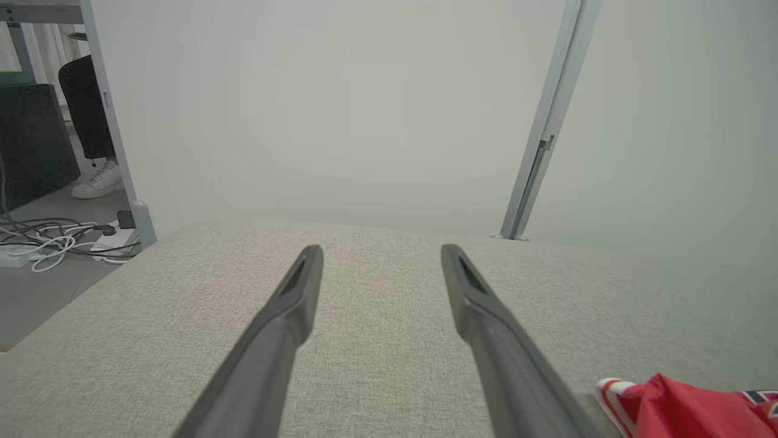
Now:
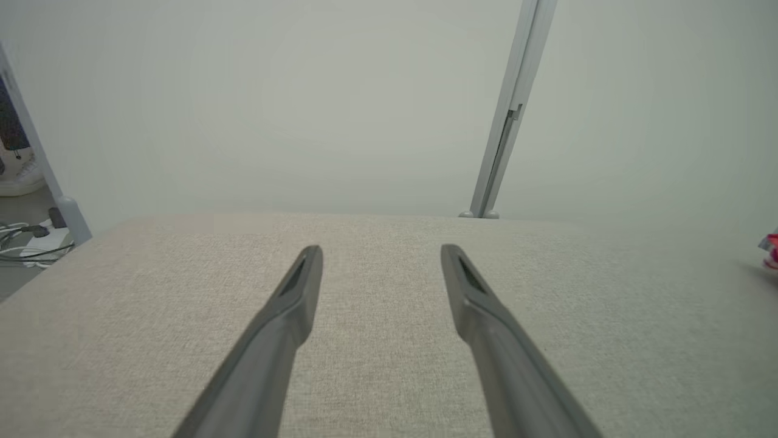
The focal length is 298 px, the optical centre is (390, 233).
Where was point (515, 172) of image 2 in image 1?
[546, 199]
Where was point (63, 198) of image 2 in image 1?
[136, 202]
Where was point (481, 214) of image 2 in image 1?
[512, 237]
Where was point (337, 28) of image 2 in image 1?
[386, 66]
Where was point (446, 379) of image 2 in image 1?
[471, 365]
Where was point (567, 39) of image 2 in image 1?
[598, 77]
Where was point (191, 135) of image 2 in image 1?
[252, 154]
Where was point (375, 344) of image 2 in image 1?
[411, 332]
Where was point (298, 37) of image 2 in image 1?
[351, 73]
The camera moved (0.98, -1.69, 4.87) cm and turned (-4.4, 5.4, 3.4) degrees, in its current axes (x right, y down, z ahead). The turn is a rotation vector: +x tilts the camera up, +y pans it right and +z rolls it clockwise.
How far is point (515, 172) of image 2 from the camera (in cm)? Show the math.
In image 1: (546, 199)
Lens distortion: small
Without the rotation = (546, 199) rotated by (4.4, -5.4, -3.4) degrees = (511, 169)
Shift in x = 511 − 515 = -4 px, too small to triangulate
Estimated depth ≈ 74.0 cm
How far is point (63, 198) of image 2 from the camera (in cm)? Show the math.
In image 1: (136, 202)
Lens distortion: too large to triangulate
Estimated depth ≈ 66.2 cm
